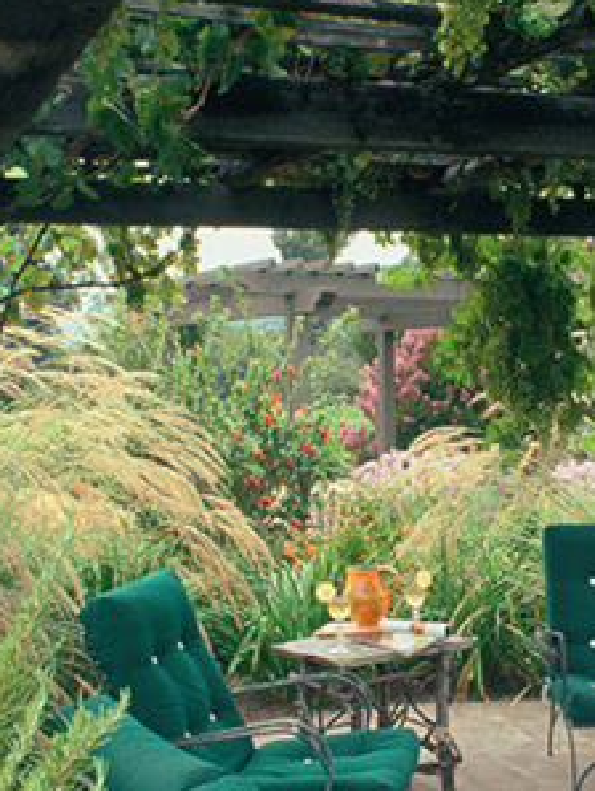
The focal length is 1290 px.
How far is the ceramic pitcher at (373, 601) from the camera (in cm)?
484.4
